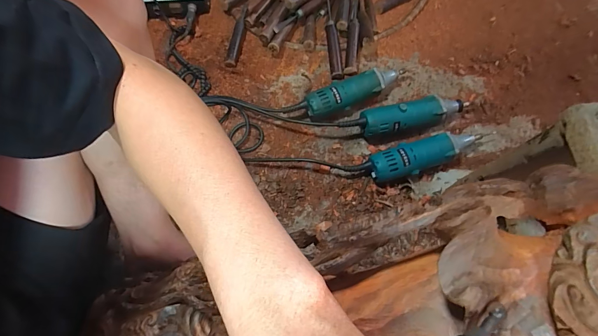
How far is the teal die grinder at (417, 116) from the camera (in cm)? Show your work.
Opposite edges: (361, 126), (463, 104)
True size ≈ 19.6 cm
Apparent size = √((463 − 361)² + (126 − 104)²) = 104 px
Focal length ≈ 320 px
Depth = focal length × true size ÷ apparent size = 320 × 19.6 ÷ 104 = 60.3 cm
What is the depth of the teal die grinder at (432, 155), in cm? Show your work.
Opposite edges: (371, 166), (482, 136)
True size ≈ 20.5 cm
Apparent size = √((482 − 371)² + (166 − 136)²) = 115 px
Depth = focal length × true size ÷ apparent size = 320 × 20.5 ÷ 115 = 57.0 cm
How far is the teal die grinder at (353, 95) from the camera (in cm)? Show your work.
Opposite edges: (306, 108), (403, 70)
True size ≈ 19.9 cm
Apparent size = √((403 − 306)² + (108 − 70)²) = 104 px
Depth = focal length × true size ÷ apparent size = 320 × 19.9 ÷ 104 = 61.2 cm
